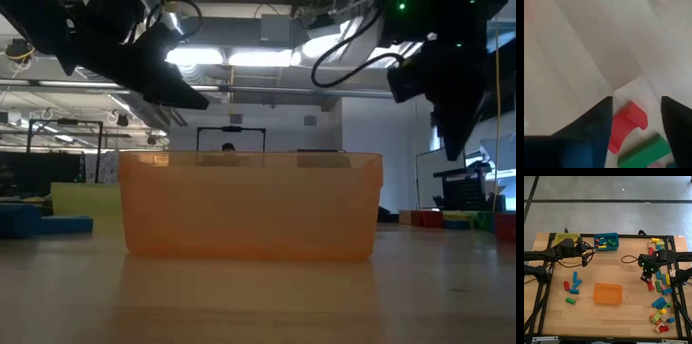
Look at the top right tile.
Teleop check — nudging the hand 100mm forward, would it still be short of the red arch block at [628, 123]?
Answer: no
